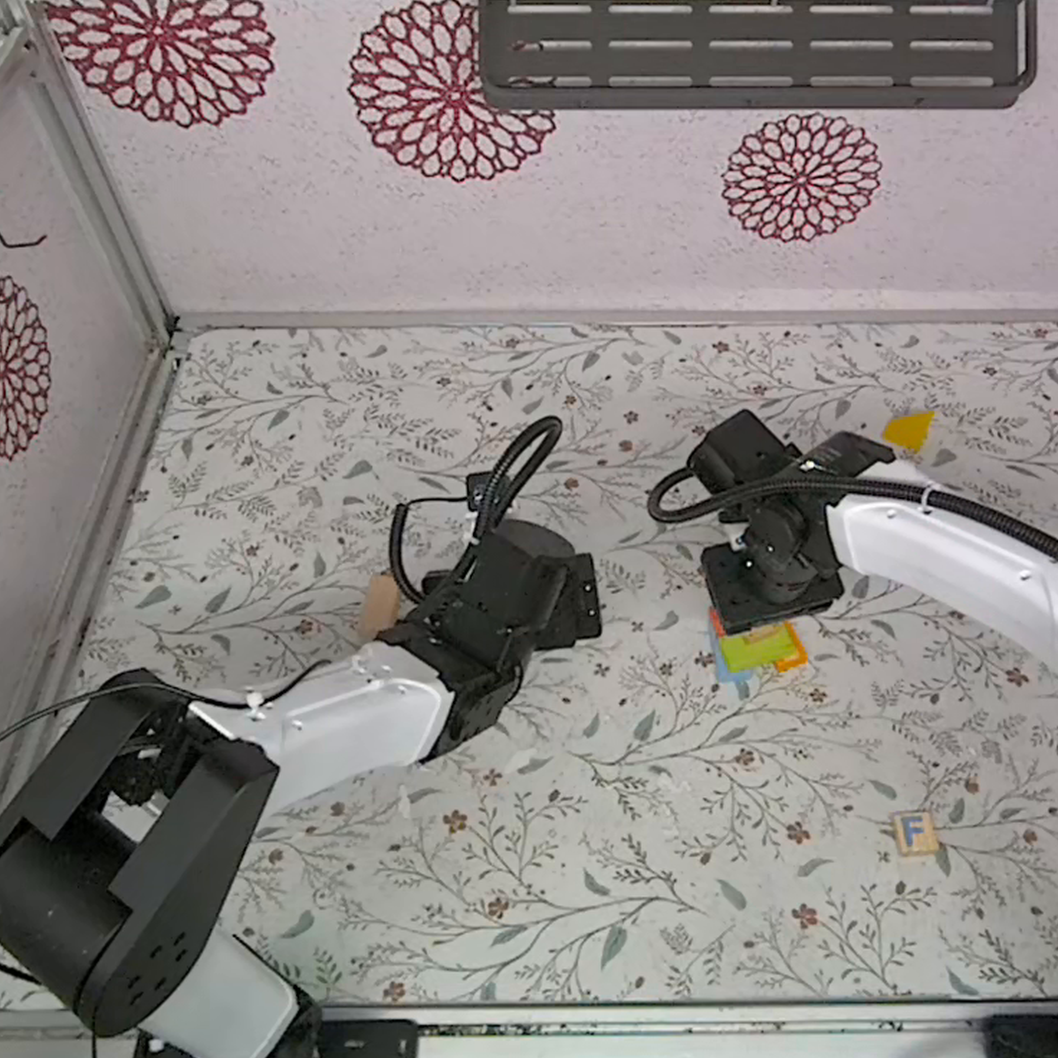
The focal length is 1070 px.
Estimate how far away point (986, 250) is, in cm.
122.7
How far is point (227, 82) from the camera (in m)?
1.048
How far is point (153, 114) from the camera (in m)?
1.072
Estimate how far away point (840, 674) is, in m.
0.965
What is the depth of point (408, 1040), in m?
0.769
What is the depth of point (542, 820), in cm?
87.7
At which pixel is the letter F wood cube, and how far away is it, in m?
(914, 834), 0.857 m
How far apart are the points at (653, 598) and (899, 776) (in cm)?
26.7
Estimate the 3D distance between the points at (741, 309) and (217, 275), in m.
0.612
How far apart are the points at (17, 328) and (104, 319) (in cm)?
17.7
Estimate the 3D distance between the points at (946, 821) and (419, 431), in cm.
63.4
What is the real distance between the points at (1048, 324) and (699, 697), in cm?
63.1
